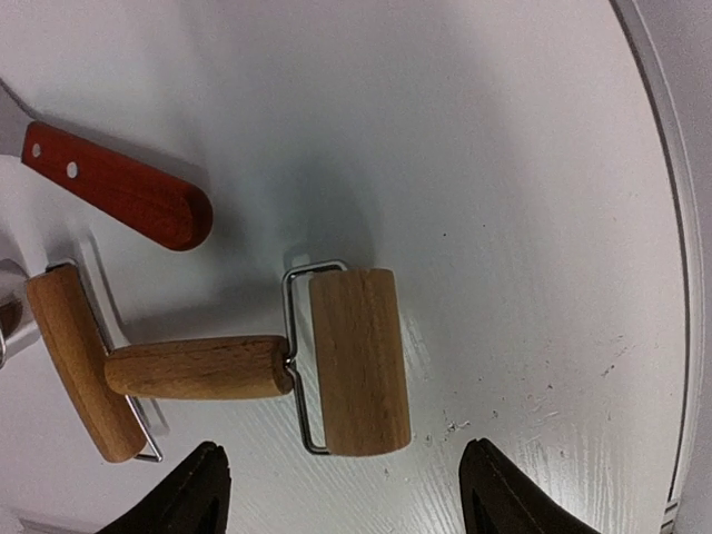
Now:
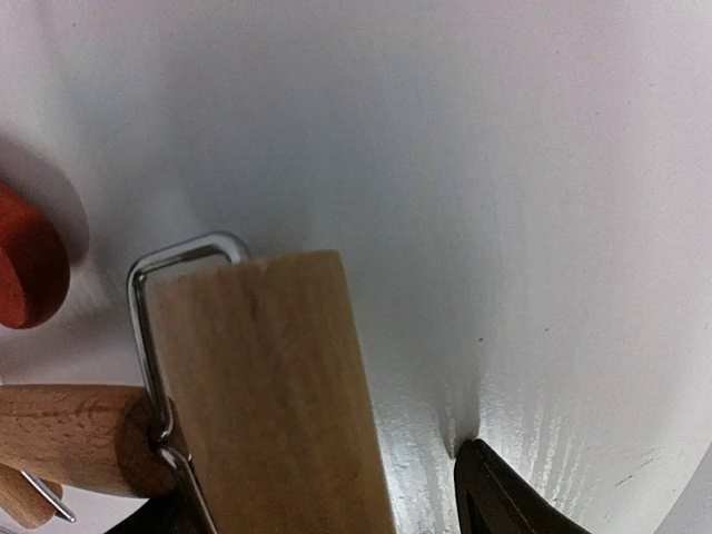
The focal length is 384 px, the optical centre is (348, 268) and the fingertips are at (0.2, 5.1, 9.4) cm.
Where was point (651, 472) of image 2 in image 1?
[631, 364]
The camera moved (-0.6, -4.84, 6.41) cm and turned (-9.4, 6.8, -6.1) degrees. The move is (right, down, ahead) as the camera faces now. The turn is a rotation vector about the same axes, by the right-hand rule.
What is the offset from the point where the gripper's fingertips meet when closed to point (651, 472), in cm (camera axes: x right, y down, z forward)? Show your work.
Match in image 1: (631, 364)
Lens distortion: too large to triangulate
Depth ≈ 10.8 cm
Right of the camera ≈ 12.5 cm
Down from the camera ≈ 8.4 cm
From the fingertips = (right, down, depth) - fingertips = (12.5, 8.4, 10.8) - (0.2, 5.1, 9.4) = (12.3, 3.3, 1.4) cm
Between the fingers? no
